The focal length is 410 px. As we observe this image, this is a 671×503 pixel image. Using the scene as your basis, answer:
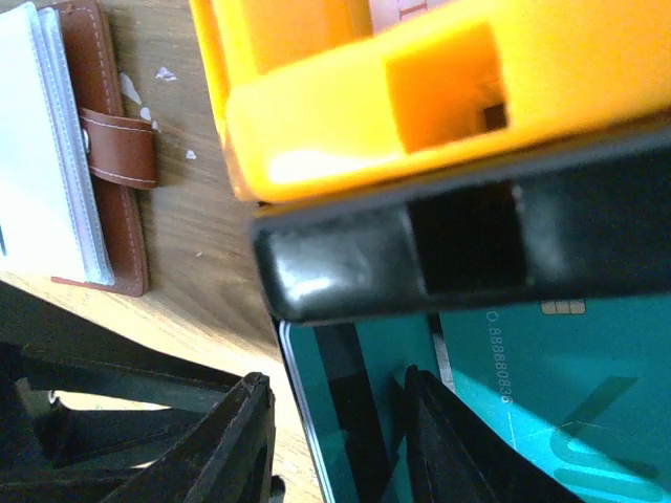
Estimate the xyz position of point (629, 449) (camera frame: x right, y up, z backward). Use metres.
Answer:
(0.068, -0.045, -0.094)

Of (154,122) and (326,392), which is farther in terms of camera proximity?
(154,122)

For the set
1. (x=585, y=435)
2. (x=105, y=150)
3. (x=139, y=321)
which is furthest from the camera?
(x=139, y=321)

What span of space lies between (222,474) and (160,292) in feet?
0.369

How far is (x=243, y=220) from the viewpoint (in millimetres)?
134

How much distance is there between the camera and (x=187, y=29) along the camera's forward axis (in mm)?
125

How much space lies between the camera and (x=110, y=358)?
0.320ft

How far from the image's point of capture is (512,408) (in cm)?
10.4

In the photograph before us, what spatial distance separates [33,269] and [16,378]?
0.102 meters

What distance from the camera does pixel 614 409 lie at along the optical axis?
93mm

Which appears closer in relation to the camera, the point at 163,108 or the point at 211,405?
the point at 211,405

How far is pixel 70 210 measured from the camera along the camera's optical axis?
149 mm

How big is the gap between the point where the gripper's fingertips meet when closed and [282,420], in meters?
0.063

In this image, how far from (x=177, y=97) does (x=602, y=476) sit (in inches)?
6.32

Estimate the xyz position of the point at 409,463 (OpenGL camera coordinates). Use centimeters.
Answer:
(1.7, -5.0, -9.6)

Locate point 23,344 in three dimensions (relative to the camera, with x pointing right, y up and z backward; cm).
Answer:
(-6.8, -2.0, -8.9)

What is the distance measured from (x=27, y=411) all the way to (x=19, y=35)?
0.397 ft

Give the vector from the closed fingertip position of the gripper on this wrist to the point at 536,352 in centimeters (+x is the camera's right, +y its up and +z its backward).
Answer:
(4.7, 0.9, -0.1)

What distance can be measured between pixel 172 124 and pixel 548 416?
14.1 cm

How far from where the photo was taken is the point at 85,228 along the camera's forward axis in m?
0.148

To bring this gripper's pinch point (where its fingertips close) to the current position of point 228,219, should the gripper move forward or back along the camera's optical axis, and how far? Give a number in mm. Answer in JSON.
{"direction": "forward", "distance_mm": 41}

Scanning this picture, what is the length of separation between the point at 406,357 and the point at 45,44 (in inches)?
5.85

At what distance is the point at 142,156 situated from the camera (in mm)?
134

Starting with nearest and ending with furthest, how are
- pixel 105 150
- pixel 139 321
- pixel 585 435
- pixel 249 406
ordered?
pixel 249 406
pixel 585 435
pixel 105 150
pixel 139 321

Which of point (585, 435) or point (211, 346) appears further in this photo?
point (211, 346)

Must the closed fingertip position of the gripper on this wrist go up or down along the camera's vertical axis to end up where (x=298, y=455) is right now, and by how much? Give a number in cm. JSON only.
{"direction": "down", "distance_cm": 4.1}

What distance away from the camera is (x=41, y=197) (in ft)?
0.513
